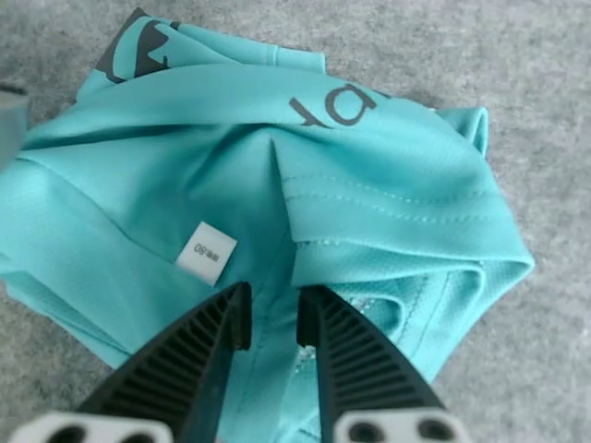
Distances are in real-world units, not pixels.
The straight-line distance between point [505, 171] and point [271, 39] is 113 mm.
In camera coordinates, point [150, 119] has a depth of 131 mm.
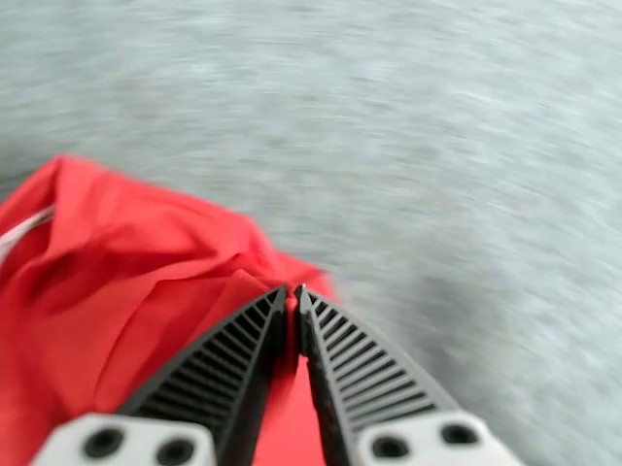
The straight-line distance between point [617, 324] and point [165, 318] is 239 mm.
In camera coordinates, point [511, 249] has a depth of 243 mm.
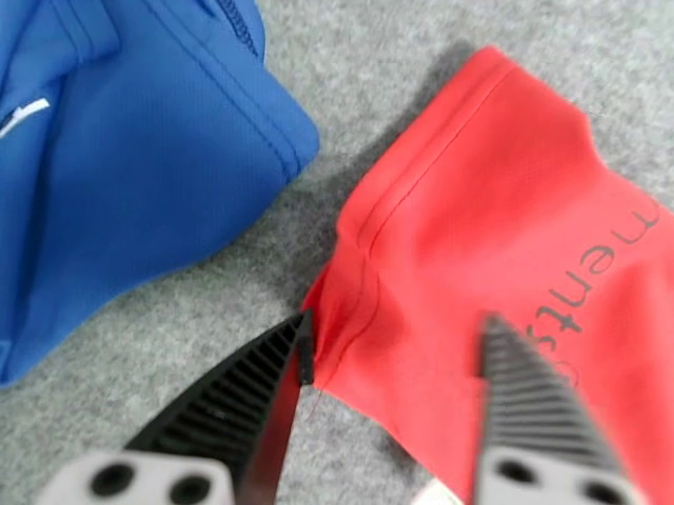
The straight-line distance between point [457, 471] and point [362, 421] is 34 mm.
In camera coordinates, point [665, 350] has a depth of 153 mm.
